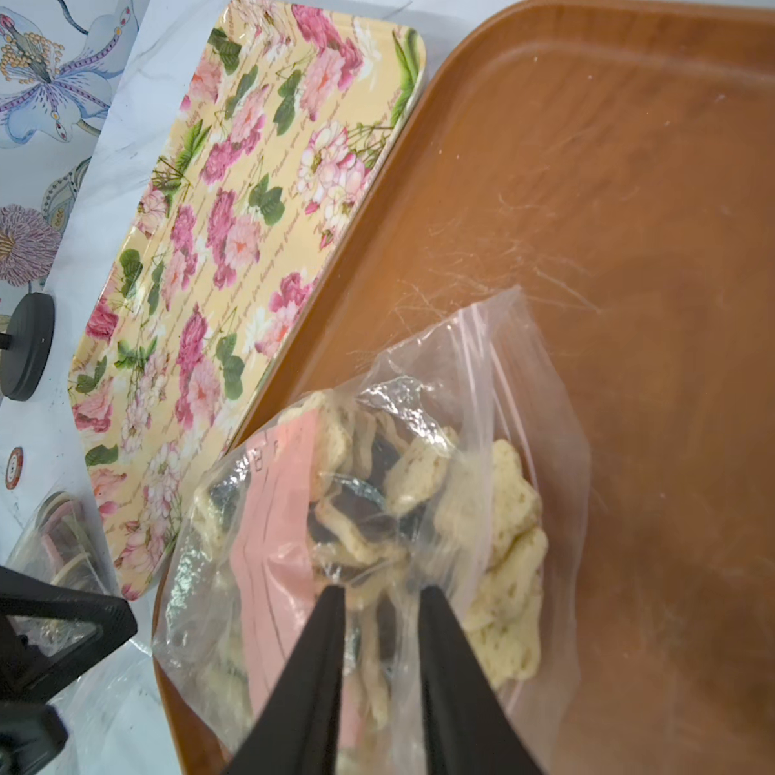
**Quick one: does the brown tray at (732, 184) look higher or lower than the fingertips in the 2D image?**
Higher.

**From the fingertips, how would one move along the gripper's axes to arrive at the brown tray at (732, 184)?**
Right 8.9 cm / up 7.8 cm / forward 5.6 cm.

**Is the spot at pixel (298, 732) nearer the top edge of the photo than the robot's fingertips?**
No.

